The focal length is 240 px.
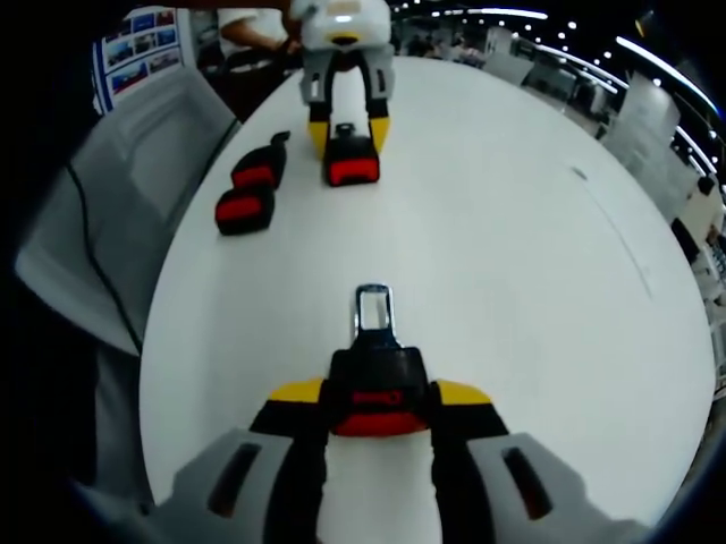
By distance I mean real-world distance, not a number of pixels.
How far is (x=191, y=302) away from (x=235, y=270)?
0.047m

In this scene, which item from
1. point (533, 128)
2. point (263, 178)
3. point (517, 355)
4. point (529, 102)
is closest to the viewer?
point (517, 355)

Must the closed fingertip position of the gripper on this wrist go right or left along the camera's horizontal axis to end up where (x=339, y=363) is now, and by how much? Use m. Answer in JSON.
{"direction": "left", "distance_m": 0.020}

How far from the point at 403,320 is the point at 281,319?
78 mm

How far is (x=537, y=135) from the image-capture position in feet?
1.171

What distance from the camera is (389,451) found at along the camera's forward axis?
0.106 meters

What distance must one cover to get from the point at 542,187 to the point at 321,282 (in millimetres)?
296

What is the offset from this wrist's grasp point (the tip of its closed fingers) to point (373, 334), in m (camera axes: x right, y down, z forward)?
(-0.002, -0.029, 0.010)

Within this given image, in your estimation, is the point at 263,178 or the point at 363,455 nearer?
the point at 363,455

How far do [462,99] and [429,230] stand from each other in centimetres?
50.1

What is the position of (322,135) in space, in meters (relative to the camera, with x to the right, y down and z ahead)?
(-0.050, -0.149, 0.215)

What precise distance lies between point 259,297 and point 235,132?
0.380 metres

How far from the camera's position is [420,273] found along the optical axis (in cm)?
16.6

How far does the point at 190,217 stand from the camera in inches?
8.06

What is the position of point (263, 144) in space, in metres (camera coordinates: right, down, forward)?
(-0.153, -0.191, 0.281)

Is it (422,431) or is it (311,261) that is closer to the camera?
(422,431)

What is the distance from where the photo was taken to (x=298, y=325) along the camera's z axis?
0.145 m

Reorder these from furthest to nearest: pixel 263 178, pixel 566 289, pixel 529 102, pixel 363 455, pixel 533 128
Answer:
pixel 529 102
pixel 533 128
pixel 263 178
pixel 566 289
pixel 363 455

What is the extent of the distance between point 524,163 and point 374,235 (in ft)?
0.889

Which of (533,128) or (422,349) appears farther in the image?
(533,128)

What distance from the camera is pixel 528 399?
0.382ft

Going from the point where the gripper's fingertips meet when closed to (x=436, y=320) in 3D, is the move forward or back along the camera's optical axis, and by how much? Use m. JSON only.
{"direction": "forward", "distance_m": 0.022}

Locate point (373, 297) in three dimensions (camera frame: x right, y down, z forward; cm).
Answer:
(0.2, 1.3, 15.6)

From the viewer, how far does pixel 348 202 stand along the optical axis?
20.5cm

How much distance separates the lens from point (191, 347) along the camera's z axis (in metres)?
0.133

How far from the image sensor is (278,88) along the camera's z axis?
1.664ft

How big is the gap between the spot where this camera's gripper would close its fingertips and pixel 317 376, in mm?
36
